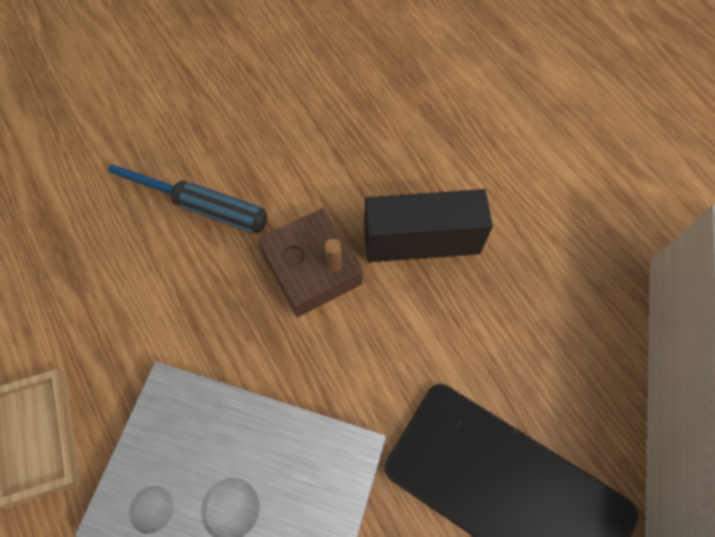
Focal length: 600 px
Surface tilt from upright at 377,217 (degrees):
90
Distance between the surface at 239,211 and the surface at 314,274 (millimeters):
80
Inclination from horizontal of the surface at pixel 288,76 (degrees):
0
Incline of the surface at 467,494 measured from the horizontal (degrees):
0
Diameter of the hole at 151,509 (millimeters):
27
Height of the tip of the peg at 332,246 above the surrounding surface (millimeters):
31
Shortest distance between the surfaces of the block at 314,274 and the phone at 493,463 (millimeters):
93
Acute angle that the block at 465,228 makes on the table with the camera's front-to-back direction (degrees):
84
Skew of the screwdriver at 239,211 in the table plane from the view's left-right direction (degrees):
21
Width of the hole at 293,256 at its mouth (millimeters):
17
